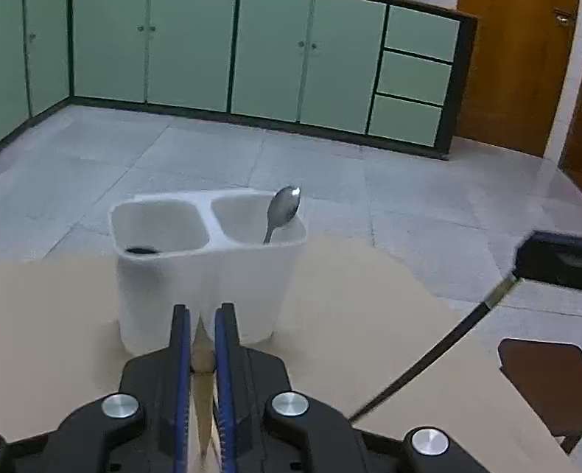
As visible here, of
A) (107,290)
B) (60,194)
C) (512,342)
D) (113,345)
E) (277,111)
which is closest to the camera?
(113,345)

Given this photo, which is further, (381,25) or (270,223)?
(381,25)

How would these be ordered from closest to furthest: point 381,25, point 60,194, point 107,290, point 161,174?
1. point 107,290
2. point 60,194
3. point 161,174
4. point 381,25

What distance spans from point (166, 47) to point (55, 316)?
2.071 metres

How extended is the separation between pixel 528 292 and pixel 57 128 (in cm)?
221.2

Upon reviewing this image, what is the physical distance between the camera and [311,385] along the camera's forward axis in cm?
37.4

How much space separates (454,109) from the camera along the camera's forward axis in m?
2.167

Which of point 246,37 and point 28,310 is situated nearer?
point 28,310

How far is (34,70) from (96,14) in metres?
0.475

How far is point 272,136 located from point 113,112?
894 mm

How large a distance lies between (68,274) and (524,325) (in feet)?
4.374

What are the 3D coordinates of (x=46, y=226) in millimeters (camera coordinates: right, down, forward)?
(-785, -23, 1310)

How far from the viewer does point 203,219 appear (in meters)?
0.336

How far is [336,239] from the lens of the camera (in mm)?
570

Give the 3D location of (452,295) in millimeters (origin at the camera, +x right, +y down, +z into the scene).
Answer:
(518, 191, 1366)

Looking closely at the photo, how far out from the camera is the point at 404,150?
91.46 inches

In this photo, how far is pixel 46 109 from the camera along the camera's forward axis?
202.3cm

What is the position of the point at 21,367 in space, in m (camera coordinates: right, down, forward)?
(-0.219, 0.116, 0.318)

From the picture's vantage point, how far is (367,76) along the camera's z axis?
2.122 meters

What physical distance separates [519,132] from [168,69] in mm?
2275

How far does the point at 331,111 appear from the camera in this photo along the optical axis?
88.20 inches

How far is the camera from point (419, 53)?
202.7 centimetres
